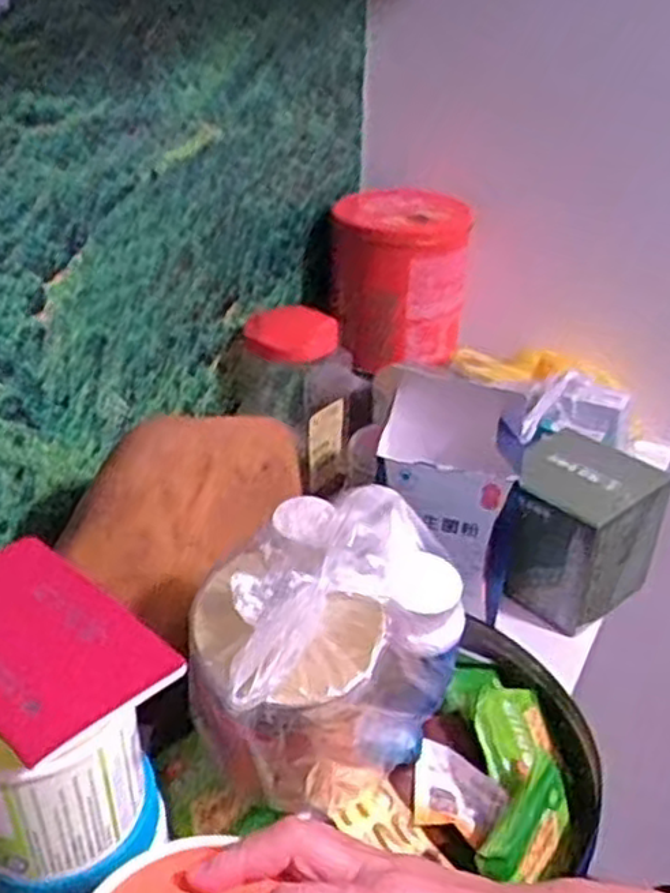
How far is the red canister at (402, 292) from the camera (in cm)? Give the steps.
Opposite edges: (375, 189), (375, 374)
Physical size ~ 20.2 cm
Size in pixels = 374 - 189 = 185 px
Focal length ~ 870 px
Distance = focal length * physical size / size in pixels = 870 * 20.2 / 185 = 95.0 cm
